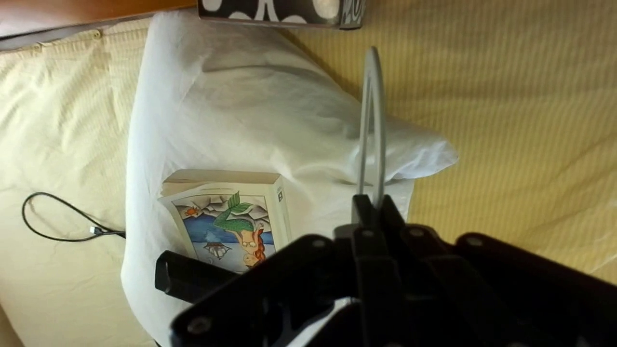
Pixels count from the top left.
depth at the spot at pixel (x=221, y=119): 0.361 meters
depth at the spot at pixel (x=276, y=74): 0.372 meters
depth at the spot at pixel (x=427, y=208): 0.526 meters
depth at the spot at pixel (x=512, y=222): 0.483 meters
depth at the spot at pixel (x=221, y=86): 0.365 meters
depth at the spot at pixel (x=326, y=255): 0.116 meters
